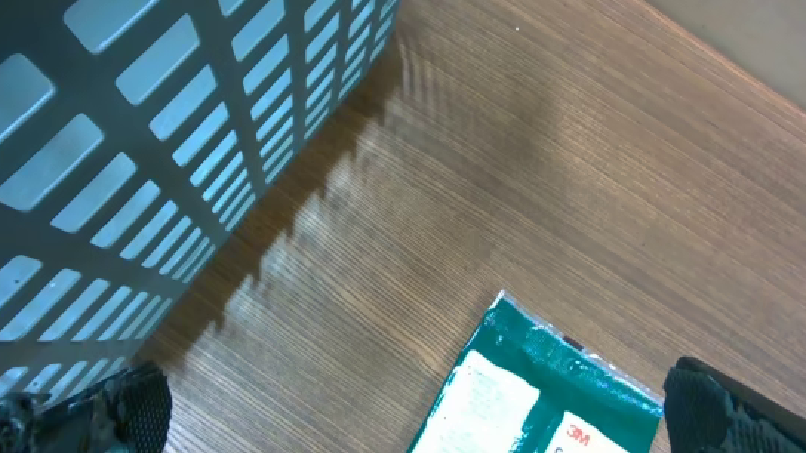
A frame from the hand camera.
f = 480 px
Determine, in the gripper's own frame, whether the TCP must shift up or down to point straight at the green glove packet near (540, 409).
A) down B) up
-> A
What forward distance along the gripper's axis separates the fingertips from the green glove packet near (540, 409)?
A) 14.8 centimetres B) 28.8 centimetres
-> A
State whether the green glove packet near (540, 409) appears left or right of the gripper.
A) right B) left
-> A
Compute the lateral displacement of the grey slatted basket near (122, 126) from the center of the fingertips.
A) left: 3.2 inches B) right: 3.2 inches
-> A
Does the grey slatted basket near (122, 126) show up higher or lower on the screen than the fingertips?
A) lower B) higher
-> B
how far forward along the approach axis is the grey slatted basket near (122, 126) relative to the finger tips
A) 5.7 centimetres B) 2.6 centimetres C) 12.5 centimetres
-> A
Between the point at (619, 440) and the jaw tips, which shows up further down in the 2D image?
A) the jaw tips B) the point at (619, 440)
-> B
